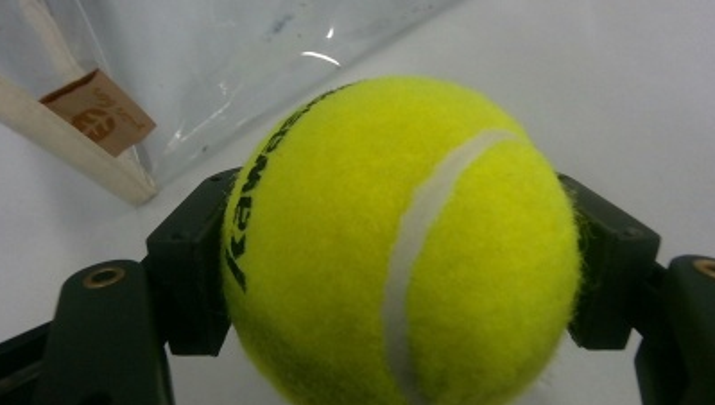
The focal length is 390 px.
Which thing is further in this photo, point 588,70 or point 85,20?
point 85,20

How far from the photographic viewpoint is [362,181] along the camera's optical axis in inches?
2.21

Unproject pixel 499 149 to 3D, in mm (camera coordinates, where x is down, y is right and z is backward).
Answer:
(-8, 23, -62)

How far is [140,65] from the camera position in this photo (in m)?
0.17

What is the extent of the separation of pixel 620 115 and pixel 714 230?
5.2 cm

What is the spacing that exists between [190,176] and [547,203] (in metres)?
0.14

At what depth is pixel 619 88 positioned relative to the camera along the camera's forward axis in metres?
0.15

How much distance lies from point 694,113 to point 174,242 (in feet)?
0.60

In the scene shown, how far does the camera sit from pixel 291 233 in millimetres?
59

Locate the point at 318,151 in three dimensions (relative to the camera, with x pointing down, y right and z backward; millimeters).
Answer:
(-8, -6, -61)

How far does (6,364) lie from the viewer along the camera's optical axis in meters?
0.06

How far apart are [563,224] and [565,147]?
99 mm

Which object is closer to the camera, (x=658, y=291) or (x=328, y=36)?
(x=658, y=291)

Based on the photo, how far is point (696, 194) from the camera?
0.14 meters

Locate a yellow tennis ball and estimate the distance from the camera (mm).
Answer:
(398, 246), 54 mm

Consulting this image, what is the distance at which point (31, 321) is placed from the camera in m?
0.15

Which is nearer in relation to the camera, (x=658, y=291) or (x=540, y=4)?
(x=658, y=291)

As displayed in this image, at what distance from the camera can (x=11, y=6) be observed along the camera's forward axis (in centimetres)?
18.4
